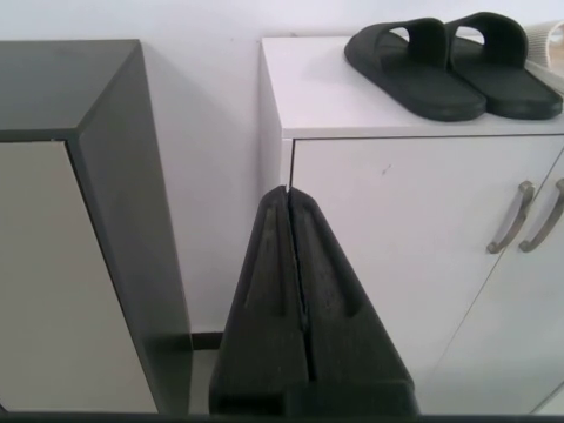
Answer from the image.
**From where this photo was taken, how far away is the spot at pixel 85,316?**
about 473 millimetres

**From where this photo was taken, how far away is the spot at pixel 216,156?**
about 657 millimetres

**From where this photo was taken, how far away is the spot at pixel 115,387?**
about 603 millimetres

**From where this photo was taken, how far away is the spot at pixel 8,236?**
about 375 millimetres

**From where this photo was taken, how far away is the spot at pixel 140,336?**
about 521 millimetres

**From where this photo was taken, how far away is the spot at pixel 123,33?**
about 529 millimetres

